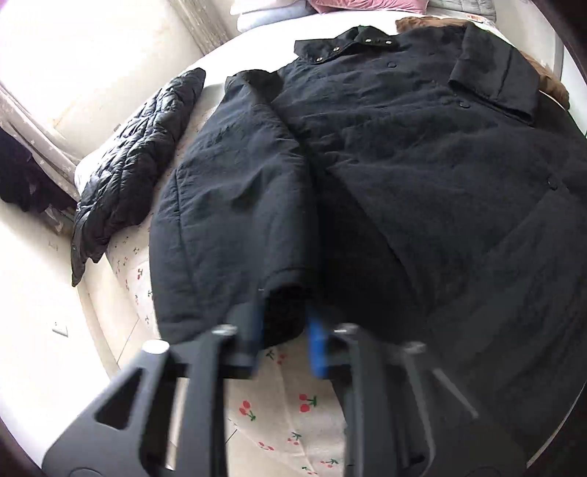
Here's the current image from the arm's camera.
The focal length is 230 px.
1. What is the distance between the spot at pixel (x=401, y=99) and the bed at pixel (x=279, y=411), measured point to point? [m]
0.364
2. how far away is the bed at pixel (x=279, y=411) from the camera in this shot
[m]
0.133
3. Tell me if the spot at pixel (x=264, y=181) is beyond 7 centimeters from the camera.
yes
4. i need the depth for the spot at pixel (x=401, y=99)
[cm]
23.3
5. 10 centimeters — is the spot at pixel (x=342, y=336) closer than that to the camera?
yes
